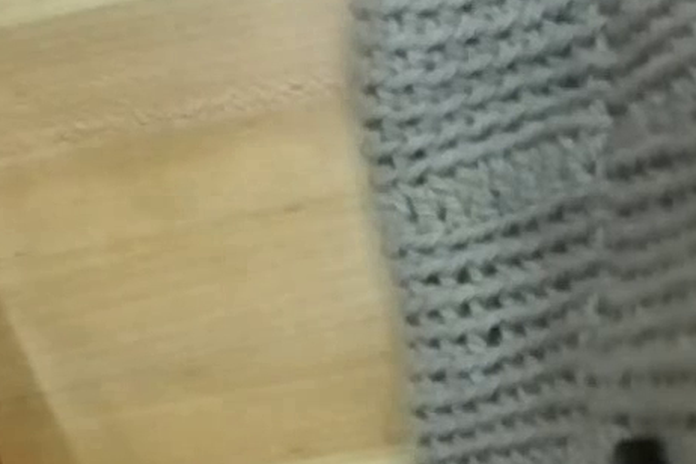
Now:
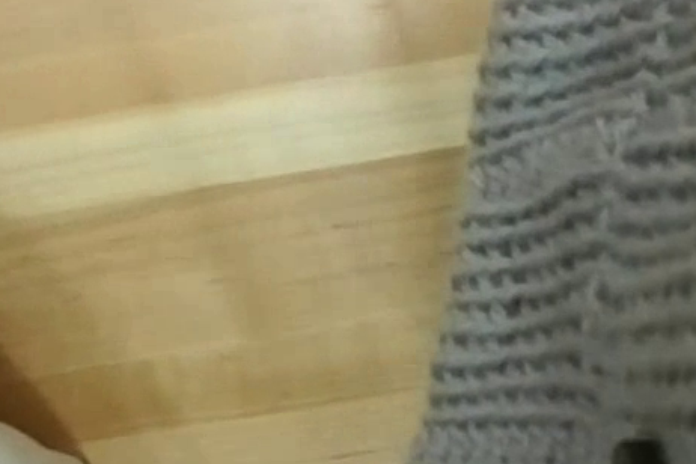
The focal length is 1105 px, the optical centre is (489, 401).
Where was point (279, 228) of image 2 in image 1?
out of view
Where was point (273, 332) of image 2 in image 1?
out of view
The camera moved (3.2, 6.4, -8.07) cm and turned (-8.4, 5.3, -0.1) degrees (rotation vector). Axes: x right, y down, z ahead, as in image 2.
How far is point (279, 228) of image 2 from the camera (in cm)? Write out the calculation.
Match in image 1: out of view, so can't triangulate
Depth by eye ≈ 35.0 cm
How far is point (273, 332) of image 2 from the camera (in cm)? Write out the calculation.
Match in image 1: out of view, so can't triangulate
Depth by eye ≈ 36.4 cm
